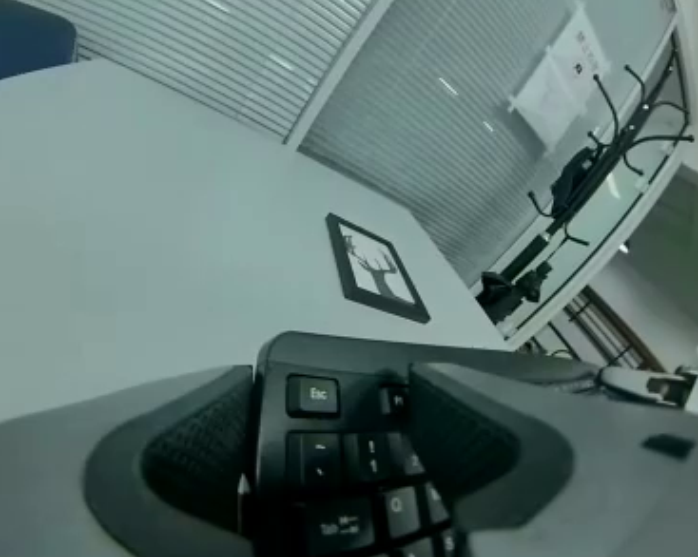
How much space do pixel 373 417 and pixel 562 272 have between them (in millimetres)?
2022

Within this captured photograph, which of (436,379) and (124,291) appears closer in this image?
(436,379)

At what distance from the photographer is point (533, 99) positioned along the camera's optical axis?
74.7cm

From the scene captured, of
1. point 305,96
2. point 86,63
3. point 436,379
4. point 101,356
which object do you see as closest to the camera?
point 436,379

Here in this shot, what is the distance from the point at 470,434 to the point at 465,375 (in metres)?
0.027

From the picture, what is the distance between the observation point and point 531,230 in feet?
3.766

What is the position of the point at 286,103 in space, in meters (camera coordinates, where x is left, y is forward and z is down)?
(0.159, 0.627, -0.443)

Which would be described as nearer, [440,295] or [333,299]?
[333,299]

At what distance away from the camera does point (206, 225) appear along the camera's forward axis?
0.959 ft

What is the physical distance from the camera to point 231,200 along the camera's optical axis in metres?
0.354

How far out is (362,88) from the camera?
650 millimetres

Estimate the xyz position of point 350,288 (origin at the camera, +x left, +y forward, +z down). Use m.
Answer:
(-0.002, 0.362, 0.012)

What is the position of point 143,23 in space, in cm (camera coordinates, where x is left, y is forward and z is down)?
(47.6, 39.4, -56.4)

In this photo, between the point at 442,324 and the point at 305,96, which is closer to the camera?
the point at 442,324

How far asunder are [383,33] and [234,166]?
0.532 metres

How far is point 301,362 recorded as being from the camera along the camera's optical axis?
11.7cm

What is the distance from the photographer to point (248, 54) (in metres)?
0.517

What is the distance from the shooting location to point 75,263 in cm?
16.4

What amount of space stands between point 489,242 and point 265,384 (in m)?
1.266

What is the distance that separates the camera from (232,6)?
1.407 feet

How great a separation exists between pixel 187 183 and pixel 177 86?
0.447m

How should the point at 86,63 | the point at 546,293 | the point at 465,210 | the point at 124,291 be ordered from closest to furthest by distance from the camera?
the point at 124,291
the point at 86,63
the point at 465,210
the point at 546,293

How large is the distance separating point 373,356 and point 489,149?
99.0cm
